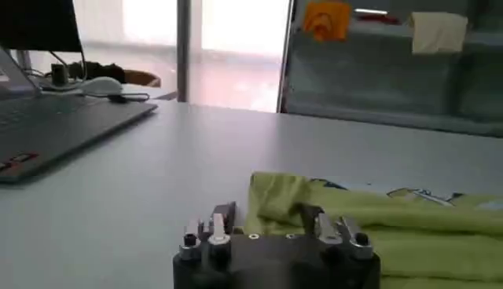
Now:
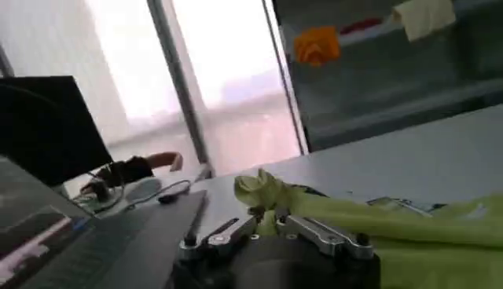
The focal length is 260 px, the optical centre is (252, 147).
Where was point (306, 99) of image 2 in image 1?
[299, 72]
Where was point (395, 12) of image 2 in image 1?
[411, 18]
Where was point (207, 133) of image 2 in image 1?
[193, 68]
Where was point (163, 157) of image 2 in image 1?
[142, 76]
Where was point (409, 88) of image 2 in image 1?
[396, 100]
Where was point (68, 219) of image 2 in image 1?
[6, 78]
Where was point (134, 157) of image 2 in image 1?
[113, 65]
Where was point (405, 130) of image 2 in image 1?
[363, 123]
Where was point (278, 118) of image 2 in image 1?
[267, 82]
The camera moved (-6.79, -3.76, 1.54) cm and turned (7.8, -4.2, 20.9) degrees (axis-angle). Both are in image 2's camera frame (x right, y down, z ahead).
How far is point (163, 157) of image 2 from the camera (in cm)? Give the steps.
Same point in image 1: (142, 76)
Lens distortion: small
With the camera's turn undone = (142, 76) rotated by (-7.8, 4.2, -20.9) degrees = (154, 152)
Disparity in x = 154 − 163 = -9 px, too small to triangulate
Estimated depth ≈ 174.5 cm
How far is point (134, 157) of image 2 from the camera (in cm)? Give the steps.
Same point in image 1: (113, 65)
Lens distortion: small
With the camera's turn undone = (113, 65) rotated by (-7.8, 4.2, -20.9) degrees = (126, 152)
Disparity in x = 126 − 134 = -8 px, too small to triangulate
Estimated depth ≈ 174.6 cm
